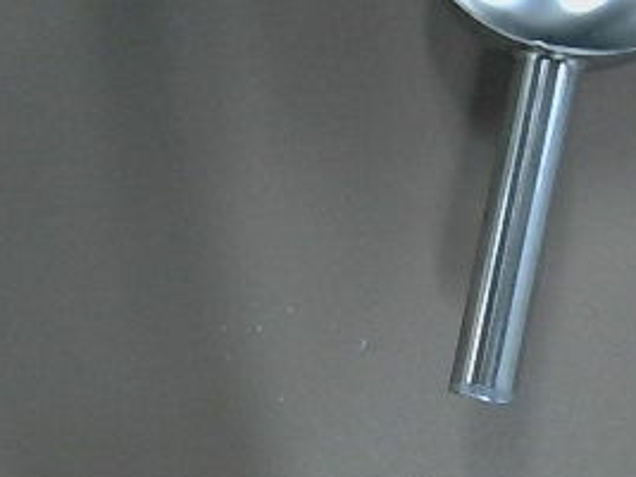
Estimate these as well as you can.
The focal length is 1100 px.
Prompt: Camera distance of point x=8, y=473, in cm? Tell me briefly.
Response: From where the picture was taken, point x=8, y=473 is about 36.8 cm away.

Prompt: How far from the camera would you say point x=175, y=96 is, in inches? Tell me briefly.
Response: Point x=175, y=96 sits 14.2 in from the camera.

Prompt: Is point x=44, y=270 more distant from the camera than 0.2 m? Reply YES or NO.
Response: YES

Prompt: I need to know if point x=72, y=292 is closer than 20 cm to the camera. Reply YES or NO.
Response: NO

